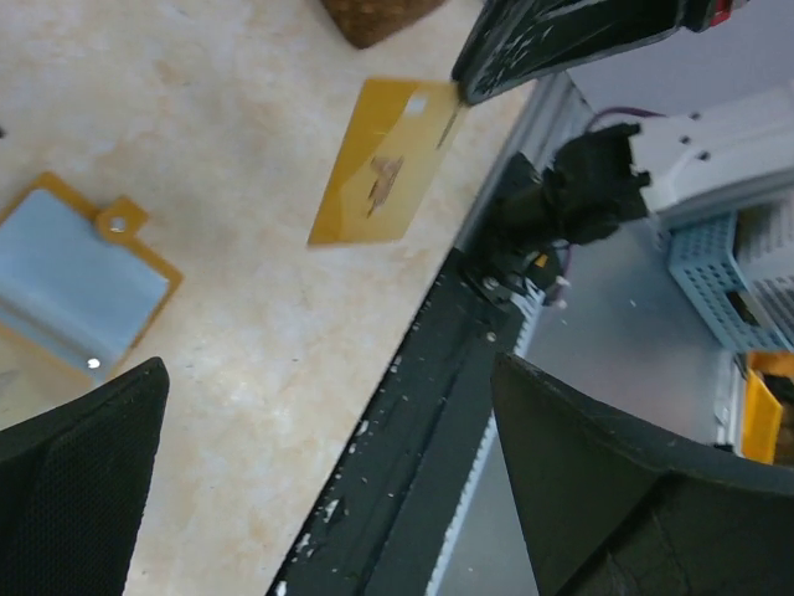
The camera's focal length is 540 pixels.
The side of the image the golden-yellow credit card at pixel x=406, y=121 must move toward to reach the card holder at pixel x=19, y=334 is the left.
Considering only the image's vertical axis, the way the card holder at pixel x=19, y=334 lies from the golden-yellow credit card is down.
